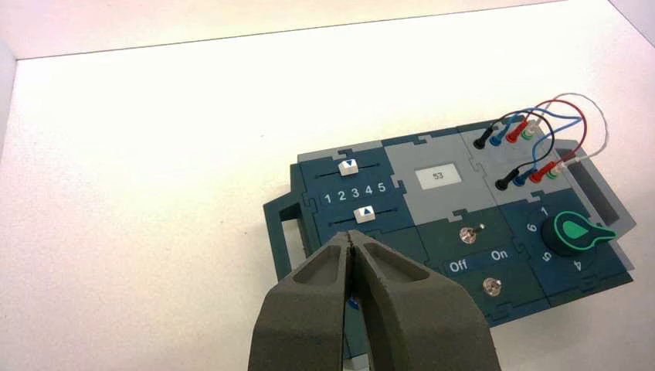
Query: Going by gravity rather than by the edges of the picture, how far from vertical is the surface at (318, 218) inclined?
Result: 89 degrees
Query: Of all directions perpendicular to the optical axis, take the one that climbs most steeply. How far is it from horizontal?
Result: 27 degrees
